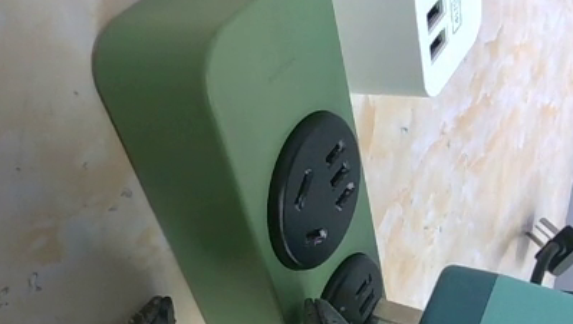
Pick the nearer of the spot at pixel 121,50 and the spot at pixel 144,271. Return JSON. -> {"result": "spot at pixel 121,50"}
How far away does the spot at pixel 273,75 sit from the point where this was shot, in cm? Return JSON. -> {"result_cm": 12.5}
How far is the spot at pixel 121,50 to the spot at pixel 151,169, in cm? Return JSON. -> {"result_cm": 2.6}
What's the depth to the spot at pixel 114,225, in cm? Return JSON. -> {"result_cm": 13.2}
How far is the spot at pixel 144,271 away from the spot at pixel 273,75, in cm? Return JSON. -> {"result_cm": 5.5}
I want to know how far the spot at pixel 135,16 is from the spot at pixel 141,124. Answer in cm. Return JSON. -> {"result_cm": 2.1}
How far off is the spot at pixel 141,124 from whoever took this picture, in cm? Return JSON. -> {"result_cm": 12.3}
